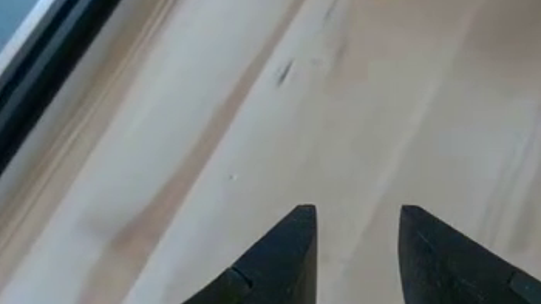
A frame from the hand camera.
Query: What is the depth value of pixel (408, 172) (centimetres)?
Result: roughly 24.9 centimetres
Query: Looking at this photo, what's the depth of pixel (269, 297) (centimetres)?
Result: roughly 6.6 centimetres
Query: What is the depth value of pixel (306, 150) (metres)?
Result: roughly 0.260 metres
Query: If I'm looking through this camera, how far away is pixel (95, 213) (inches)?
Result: roughly 10.5 inches
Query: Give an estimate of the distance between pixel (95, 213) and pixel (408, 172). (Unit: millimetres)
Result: roughly 162 millimetres
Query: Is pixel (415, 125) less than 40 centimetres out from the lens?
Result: yep
